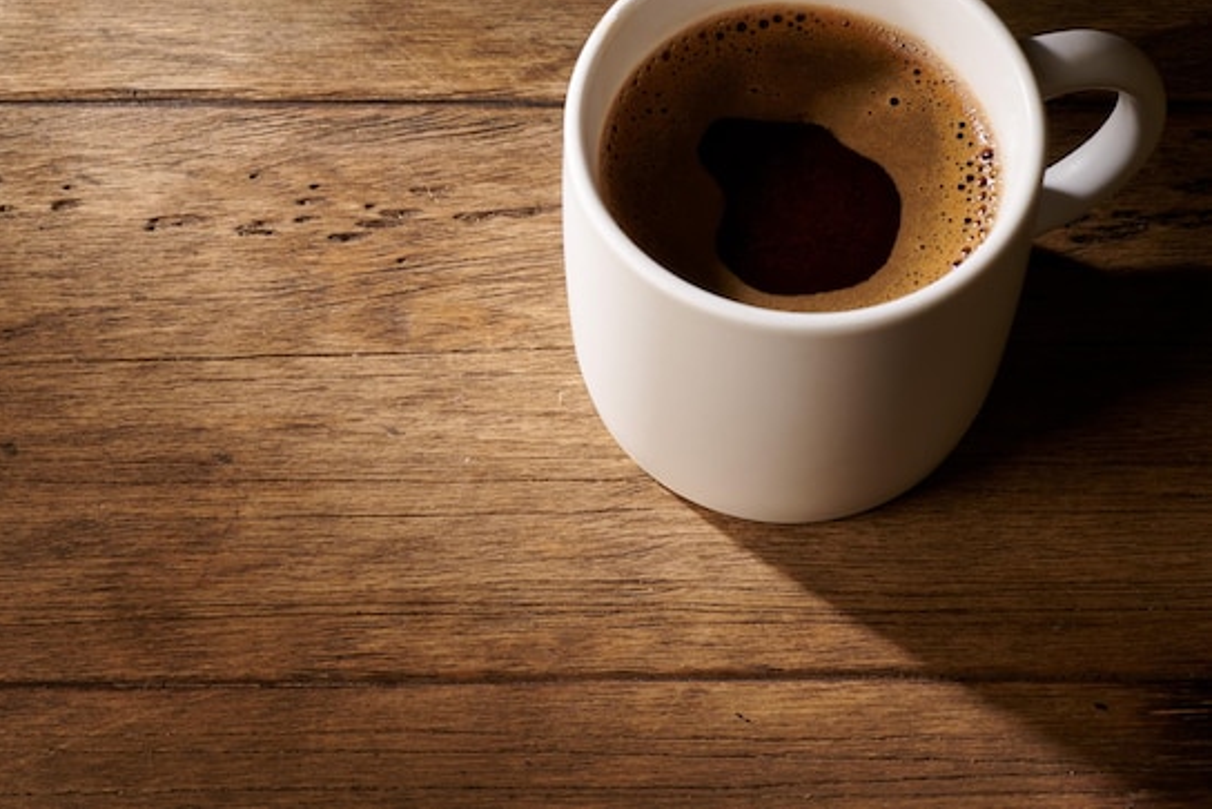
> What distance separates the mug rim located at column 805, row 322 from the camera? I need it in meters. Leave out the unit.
0.547
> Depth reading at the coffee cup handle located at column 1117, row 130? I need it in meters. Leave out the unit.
0.600
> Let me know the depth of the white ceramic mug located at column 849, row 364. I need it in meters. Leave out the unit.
0.554
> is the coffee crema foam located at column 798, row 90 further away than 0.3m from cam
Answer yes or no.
yes
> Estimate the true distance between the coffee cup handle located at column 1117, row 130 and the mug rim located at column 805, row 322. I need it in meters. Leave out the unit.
0.090
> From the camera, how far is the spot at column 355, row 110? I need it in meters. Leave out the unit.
0.669
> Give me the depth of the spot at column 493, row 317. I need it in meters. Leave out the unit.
0.645
